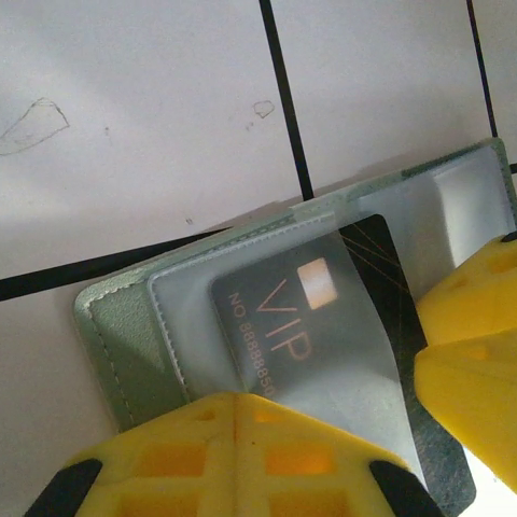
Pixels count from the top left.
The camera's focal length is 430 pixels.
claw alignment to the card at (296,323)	right 16 mm, up 14 mm
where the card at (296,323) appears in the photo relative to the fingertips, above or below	above
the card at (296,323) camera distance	101 mm
